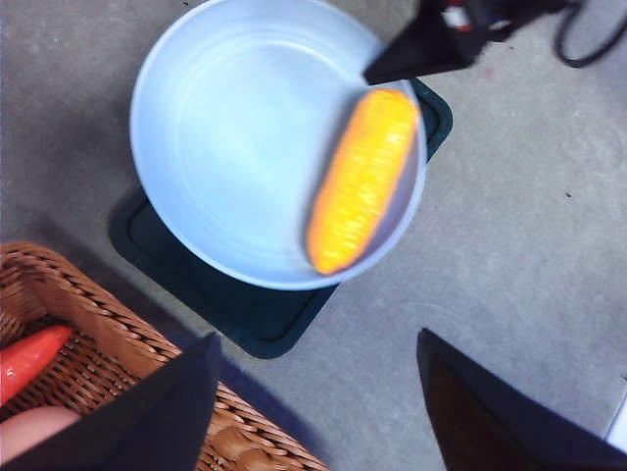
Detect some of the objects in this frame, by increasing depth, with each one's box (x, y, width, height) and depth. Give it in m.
1. orange toy vegetable: [0, 326, 72, 79], 0.278 m
2. brown wicker basket: [0, 242, 328, 229], 0.294 m
3. orange toy vegetable: [307, 88, 111, 186], 0.318 m
4. dark green tray: [110, 79, 343, 279], 0.338 m
5. light blue plate: [130, 0, 296, 290], 0.339 m

